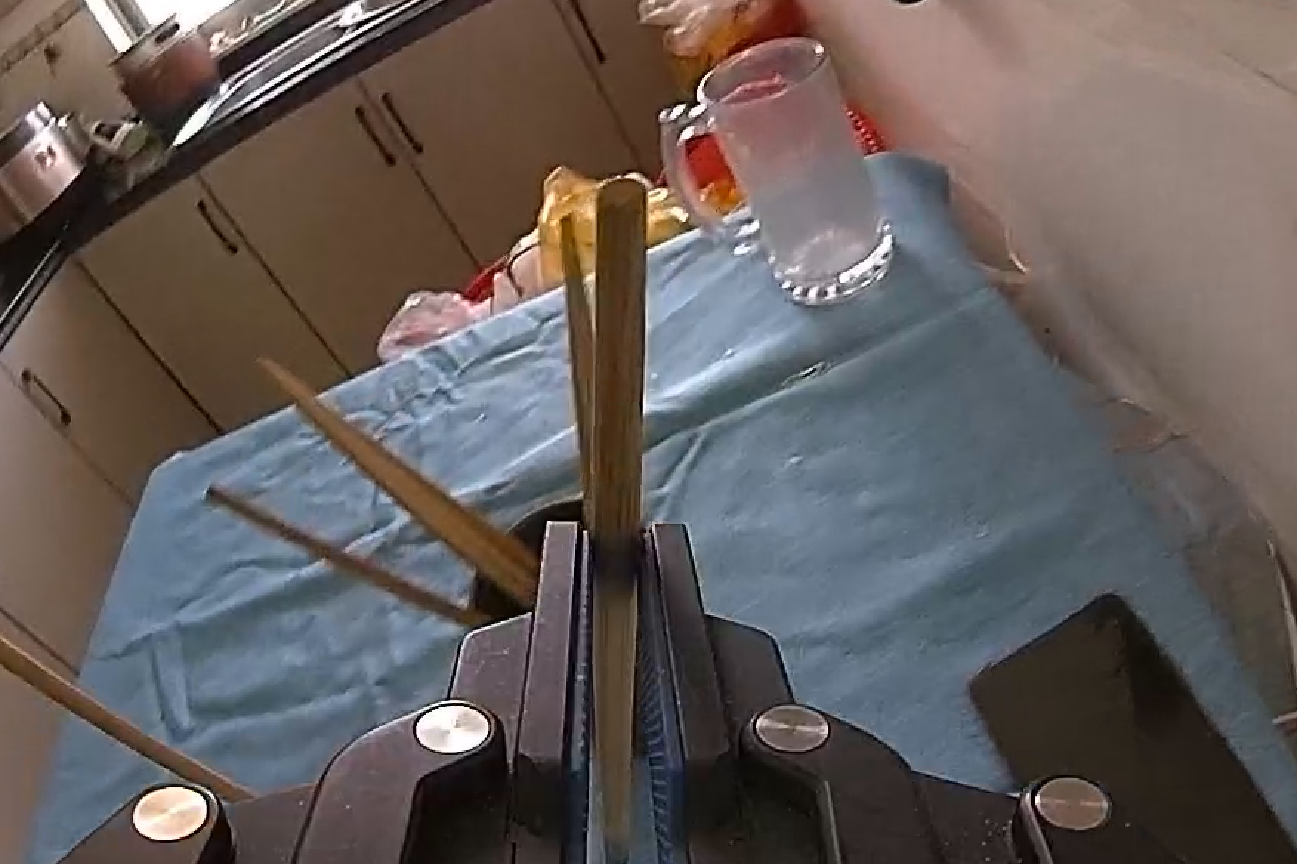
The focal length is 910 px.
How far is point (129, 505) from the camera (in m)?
1.511
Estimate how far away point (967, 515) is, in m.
0.400
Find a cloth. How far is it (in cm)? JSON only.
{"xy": [891, 488], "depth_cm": 43.4}
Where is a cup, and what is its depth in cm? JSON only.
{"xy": [775, 107], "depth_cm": 49.3}
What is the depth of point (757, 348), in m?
0.557
